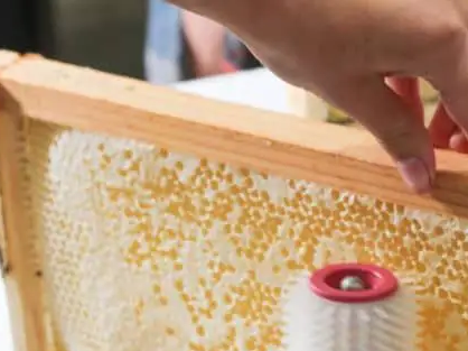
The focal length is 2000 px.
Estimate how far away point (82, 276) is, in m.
0.940
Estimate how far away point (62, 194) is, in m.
0.924
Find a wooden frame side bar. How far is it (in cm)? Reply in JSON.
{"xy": [11, 229], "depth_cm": 94.3}
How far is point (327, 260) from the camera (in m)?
0.861
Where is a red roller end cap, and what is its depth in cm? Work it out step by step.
Location: (353, 283)
Edge pixels: (309, 283), (398, 285)
Apparent span = √((398 − 309)² + (285 − 283)²) = 89 px
Actual span ≈ 3.7 cm
Distance = focal length × actual span / apparent span = 2000 × 3.7 / 89 = 83.1 cm
